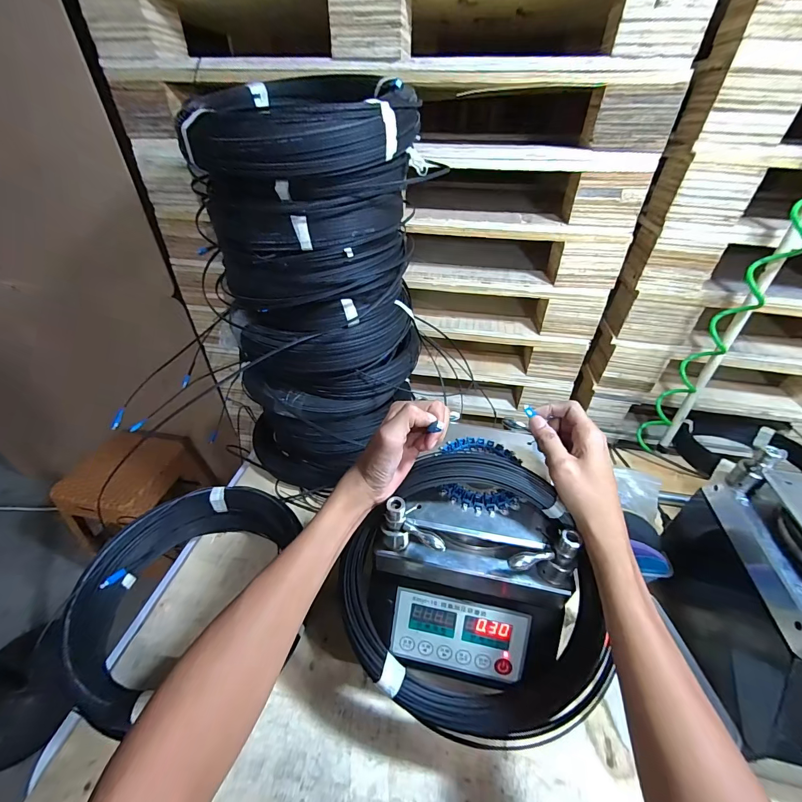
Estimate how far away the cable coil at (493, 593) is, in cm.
38.5
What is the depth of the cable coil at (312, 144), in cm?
52.9
